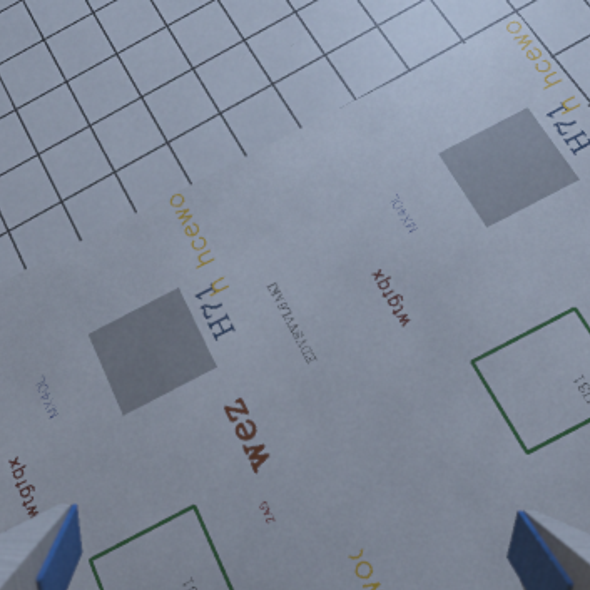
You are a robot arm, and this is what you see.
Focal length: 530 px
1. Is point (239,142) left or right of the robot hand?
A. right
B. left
B
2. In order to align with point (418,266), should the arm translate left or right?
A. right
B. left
A
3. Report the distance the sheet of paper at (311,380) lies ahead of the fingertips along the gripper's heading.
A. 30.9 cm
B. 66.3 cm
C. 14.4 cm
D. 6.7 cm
D
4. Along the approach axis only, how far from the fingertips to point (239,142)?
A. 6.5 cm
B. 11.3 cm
B
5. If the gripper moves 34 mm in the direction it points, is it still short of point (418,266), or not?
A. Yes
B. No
A
